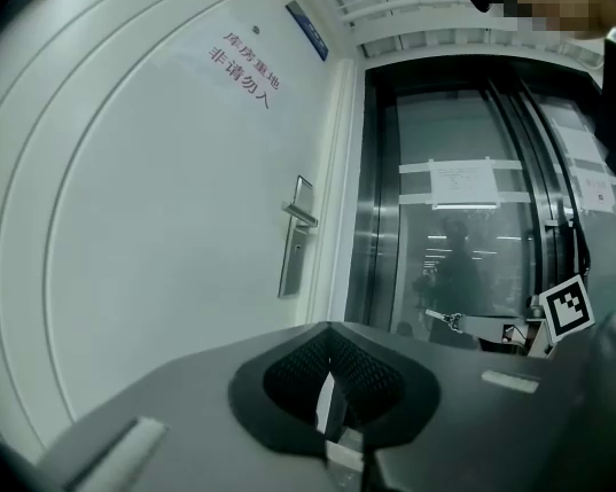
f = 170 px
I want to know how far the spot at pixel 435,181 is from the camera. [millimeters] Leave out the unit.
676
How far from the camera would you say the spot at pixel 398,302 is? [millimeters] Leave out the unit.
704
Need depth of the spot at pixel 419,218 from the camera. [millimeters] Leave out the unit.
705
Tell me how far into the scene the spot at pixel 332,162 sits, measured from the camera. [millimeters] Leave out the unit.
539
In this picture, how far from the camera is the spot at pixel 229,99? [millimeters] Leave out the unit.
265
